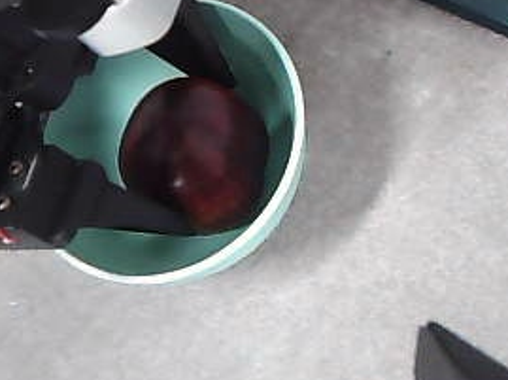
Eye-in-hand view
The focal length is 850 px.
- So in this shot, is the plum right or left of the green bowl at column 87, row 123?
= right
- is a 2 cm opening between the fingers wide enough for the plum? (Y/N)
= N.
